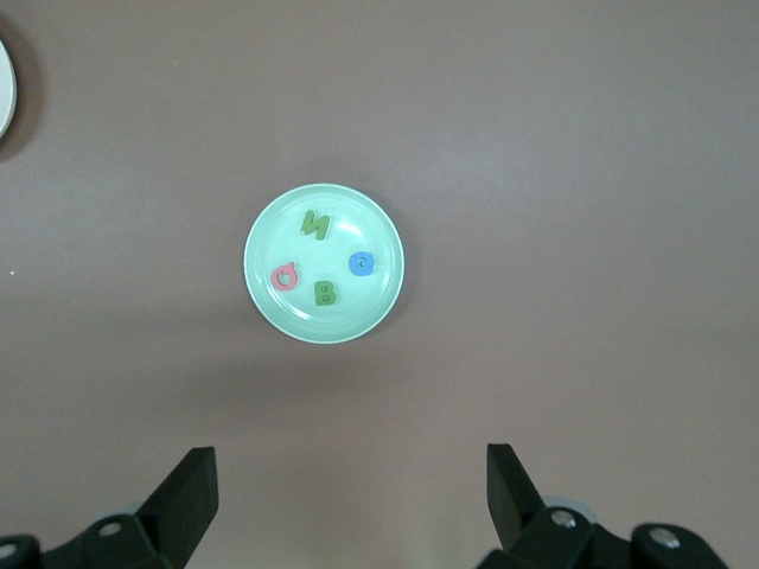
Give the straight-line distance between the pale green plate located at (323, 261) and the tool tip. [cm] 43.9 cm from the fingertips.
